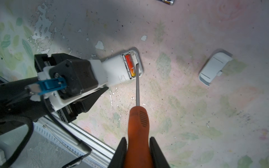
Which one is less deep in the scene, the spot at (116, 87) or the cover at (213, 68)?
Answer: the cover at (213, 68)
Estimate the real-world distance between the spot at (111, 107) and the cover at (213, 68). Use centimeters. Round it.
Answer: 24 cm
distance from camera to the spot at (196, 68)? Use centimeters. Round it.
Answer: 19 cm
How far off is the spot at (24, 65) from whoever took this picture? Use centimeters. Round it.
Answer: 28 cm
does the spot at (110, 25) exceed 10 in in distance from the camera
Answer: no
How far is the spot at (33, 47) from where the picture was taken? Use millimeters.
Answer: 253 mm
